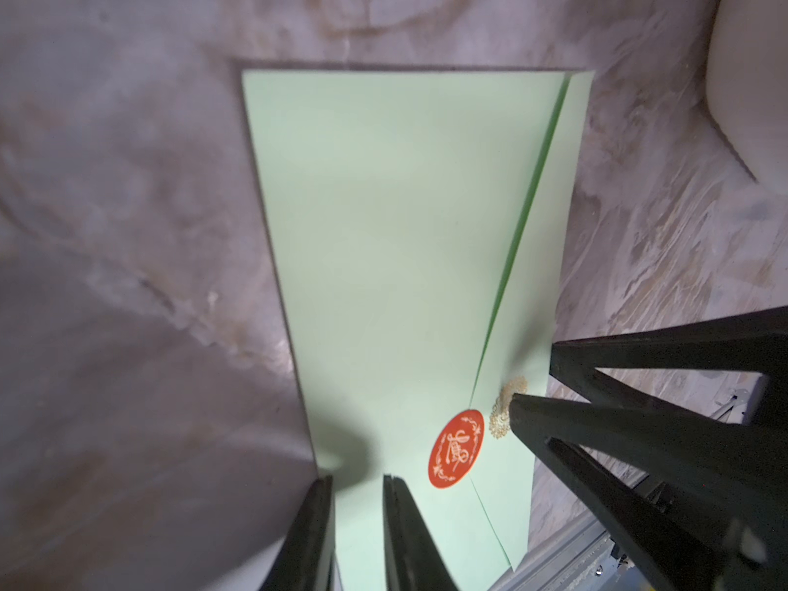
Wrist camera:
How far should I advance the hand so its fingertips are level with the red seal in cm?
2.5 centimetres.
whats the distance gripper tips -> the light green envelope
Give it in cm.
8.4 centimetres.
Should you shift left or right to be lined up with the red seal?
Right.
